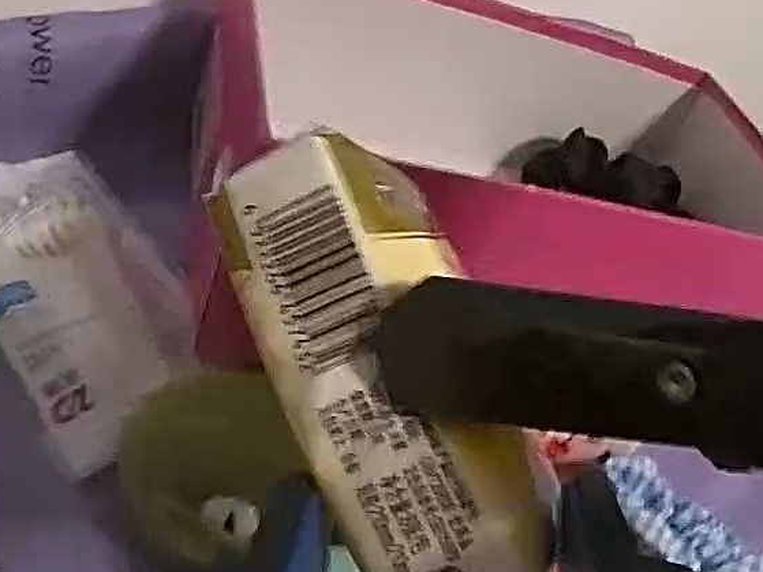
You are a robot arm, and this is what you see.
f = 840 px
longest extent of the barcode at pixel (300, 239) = 0.9 inches
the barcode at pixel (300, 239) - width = 0.5 inches
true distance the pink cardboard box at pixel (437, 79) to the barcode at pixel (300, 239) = 13.1 inches
